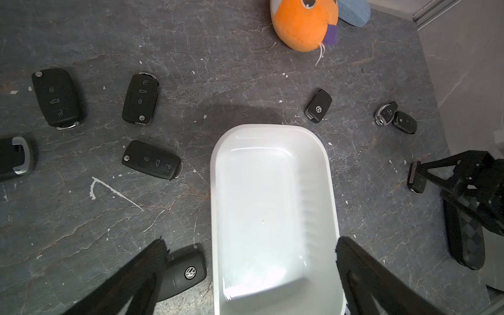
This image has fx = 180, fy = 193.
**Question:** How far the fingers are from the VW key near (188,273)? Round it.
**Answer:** Around 16 centimetres

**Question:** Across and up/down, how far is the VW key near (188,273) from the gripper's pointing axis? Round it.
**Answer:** Left by 8 centimetres / down by 13 centimetres

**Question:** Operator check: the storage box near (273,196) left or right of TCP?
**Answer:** Right

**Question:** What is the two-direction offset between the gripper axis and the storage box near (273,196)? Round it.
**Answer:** Right by 3 centimetres / down by 10 centimetres

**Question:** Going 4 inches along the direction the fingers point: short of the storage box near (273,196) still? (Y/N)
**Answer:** Y

